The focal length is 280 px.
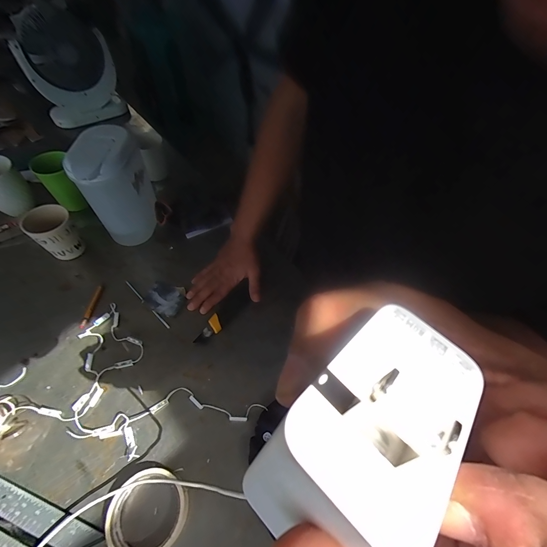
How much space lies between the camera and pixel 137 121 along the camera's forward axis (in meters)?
1.008

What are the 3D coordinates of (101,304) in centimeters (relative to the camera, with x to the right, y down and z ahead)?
(-31.7, 5.7, 54.3)

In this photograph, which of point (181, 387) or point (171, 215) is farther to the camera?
point (171, 215)

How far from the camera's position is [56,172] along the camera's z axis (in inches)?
23.79

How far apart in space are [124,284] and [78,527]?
361 mm

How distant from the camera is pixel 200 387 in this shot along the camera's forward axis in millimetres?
463

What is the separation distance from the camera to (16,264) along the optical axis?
60.2 centimetres

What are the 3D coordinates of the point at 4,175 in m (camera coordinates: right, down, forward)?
(-0.552, -0.201, 0.619)

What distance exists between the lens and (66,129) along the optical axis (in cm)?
93.6

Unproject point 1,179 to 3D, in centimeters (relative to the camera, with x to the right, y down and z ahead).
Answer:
(-55.3, -19.2, 61.2)

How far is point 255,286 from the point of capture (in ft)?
1.720

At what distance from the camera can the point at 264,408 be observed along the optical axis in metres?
0.440

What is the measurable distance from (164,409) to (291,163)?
431 millimetres

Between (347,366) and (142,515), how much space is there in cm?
46.6

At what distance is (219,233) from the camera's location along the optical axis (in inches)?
25.38

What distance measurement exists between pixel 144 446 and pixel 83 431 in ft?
0.293

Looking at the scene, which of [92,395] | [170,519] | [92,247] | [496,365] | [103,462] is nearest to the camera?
[496,365]

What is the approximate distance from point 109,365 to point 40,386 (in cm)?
10.2

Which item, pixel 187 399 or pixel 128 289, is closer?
pixel 187 399

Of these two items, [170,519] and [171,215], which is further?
[171,215]

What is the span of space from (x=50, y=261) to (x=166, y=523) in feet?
1.711

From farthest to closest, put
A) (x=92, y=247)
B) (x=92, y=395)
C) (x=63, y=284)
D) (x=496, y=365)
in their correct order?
1. (x=92, y=247)
2. (x=63, y=284)
3. (x=92, y=395)
4. (x=496, y=365)

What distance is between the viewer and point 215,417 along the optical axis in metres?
0.433
